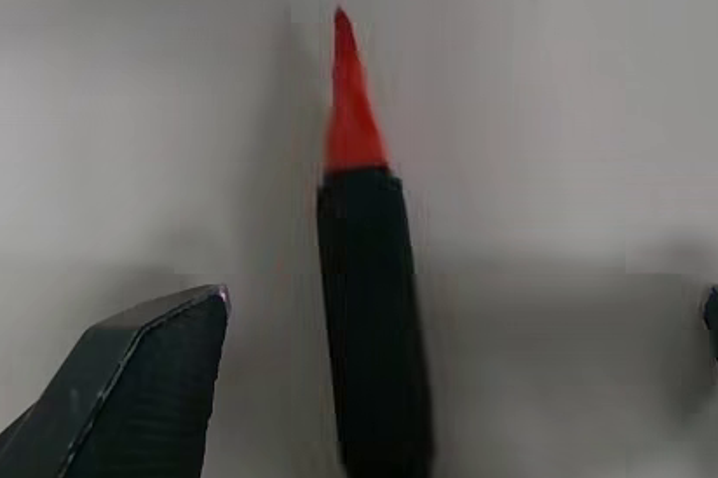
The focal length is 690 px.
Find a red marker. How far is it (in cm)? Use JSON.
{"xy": [380, 386], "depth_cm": 9.7}
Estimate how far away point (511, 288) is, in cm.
11.1
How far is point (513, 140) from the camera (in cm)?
11.7
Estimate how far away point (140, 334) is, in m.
0.073
